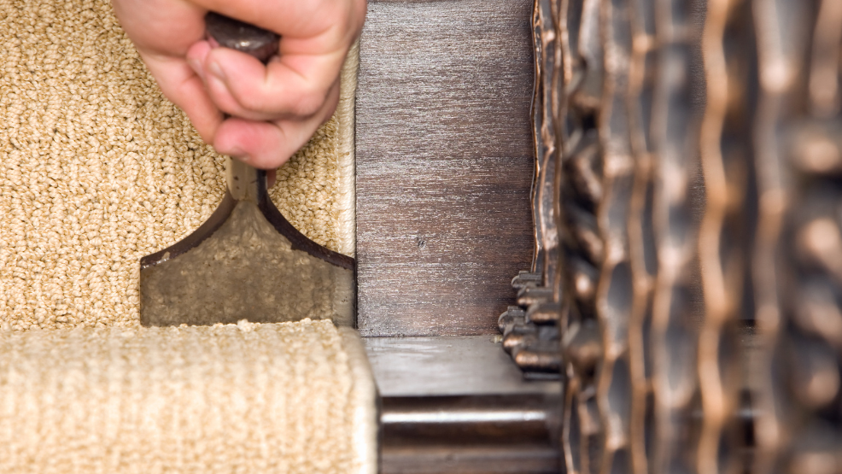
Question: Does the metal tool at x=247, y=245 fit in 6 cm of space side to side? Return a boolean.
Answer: false

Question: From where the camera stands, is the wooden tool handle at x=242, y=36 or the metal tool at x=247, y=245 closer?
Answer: the wooden tool handle

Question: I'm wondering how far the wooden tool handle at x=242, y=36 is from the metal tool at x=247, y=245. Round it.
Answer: 12 cm

